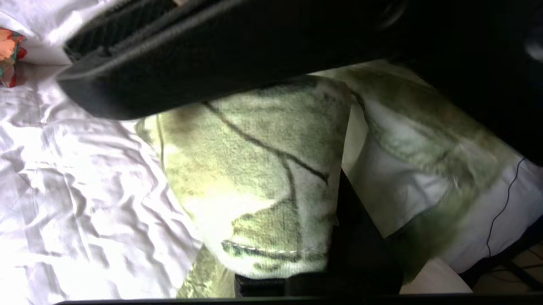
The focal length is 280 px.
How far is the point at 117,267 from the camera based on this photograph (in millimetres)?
401

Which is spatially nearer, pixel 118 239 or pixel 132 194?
pixel 118 239

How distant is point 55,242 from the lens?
40.4 centimetres

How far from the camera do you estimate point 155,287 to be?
0.40 m

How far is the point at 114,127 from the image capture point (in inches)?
23.71

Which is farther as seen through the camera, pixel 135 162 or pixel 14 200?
pixel 135 162

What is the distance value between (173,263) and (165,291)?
0.140 feet

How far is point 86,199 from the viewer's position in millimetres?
469

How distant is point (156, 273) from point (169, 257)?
0.095 ft

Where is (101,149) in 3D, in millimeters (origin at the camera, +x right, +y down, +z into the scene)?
(-345, -16, 551)

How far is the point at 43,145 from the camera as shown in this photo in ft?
1.71

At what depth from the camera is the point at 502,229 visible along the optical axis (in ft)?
3.07

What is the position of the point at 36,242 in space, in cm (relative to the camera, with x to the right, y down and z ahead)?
(-34.5, 12.5, 39.7)

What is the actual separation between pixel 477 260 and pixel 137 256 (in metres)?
1.19

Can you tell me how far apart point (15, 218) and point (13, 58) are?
0.39 metres

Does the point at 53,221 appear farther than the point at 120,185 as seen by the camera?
No

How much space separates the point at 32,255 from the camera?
1.260ft

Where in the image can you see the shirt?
(254, 169)
